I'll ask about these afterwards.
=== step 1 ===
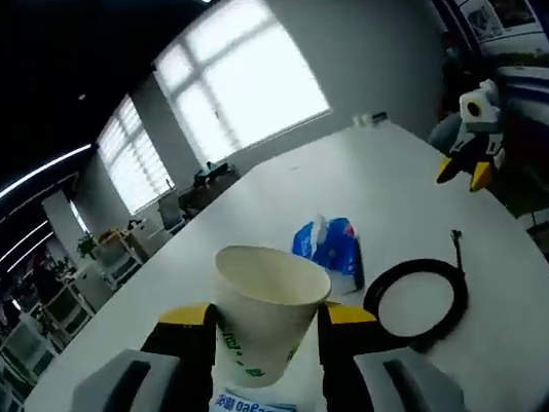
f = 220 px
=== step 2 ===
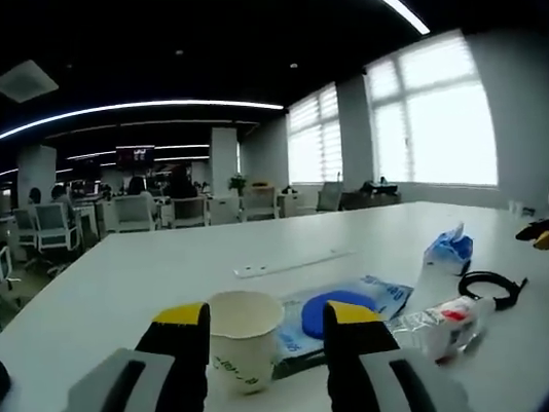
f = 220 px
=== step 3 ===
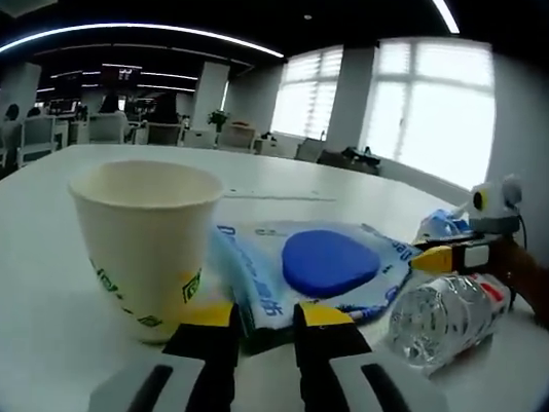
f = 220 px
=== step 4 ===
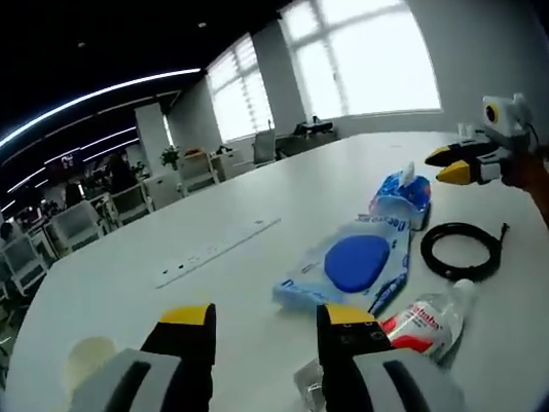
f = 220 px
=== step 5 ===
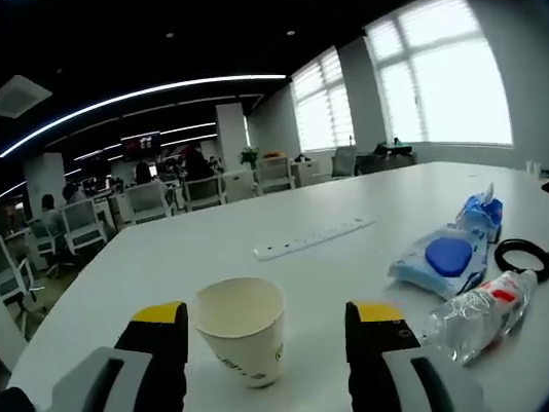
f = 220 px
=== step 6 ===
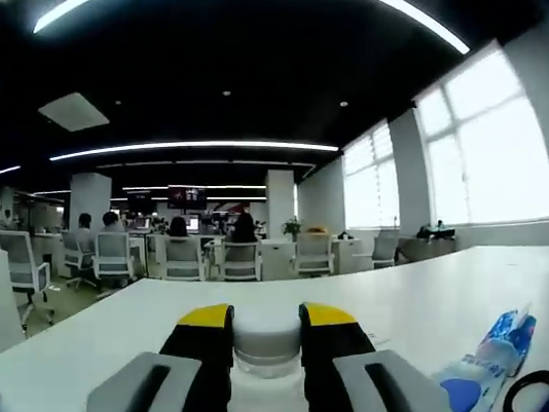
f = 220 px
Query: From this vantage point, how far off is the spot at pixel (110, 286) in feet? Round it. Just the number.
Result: 8
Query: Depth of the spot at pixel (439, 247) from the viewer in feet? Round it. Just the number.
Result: 6
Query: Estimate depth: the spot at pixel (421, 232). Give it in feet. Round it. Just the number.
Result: 7
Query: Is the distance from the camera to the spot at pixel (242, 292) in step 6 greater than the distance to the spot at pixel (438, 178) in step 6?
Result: no
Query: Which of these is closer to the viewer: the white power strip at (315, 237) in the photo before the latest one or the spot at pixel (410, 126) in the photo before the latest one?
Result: white power strip at (315, 237) in the photo before the latest one
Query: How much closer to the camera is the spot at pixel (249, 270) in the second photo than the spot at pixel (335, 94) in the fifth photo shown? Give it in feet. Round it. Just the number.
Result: 9
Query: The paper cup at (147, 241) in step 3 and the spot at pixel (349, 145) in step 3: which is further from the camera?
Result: spot at pixel (349, 145) in step 3
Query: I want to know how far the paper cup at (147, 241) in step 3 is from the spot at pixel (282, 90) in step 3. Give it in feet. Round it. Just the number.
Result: 16
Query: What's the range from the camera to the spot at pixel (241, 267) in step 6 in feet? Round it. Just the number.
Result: 8
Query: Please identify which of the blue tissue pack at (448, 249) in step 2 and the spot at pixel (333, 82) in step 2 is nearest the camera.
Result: blue tissue pack at (448, 249) in step 2
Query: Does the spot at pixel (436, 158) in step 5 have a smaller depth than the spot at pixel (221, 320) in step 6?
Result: no
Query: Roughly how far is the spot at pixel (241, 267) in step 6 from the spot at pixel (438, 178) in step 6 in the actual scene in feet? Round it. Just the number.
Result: 9
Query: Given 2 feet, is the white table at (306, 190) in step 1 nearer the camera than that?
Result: no
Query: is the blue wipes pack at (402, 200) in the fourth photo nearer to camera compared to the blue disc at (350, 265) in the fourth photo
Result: no
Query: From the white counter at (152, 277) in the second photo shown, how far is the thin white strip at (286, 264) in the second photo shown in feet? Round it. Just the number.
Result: 1
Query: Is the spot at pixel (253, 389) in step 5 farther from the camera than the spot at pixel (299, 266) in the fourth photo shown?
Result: no
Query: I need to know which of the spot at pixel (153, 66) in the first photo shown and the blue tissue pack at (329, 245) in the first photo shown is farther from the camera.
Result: spot at pixel (153, 66) in the first photo shown
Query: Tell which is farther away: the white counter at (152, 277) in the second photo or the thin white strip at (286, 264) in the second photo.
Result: thin white strip
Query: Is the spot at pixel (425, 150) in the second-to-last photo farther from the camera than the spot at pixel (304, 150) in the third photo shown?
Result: no
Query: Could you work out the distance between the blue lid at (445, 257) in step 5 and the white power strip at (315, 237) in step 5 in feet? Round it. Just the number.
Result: 1
